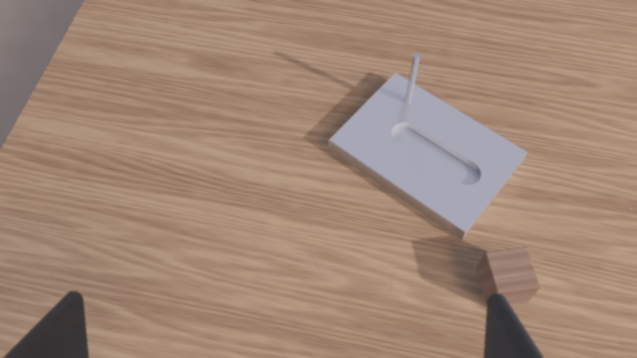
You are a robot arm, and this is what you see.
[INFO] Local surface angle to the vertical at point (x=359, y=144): 90°
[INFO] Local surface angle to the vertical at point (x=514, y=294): 1°
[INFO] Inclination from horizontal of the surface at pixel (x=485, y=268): 89°
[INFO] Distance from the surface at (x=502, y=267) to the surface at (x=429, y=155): 3 inches
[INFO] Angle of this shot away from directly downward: 31°
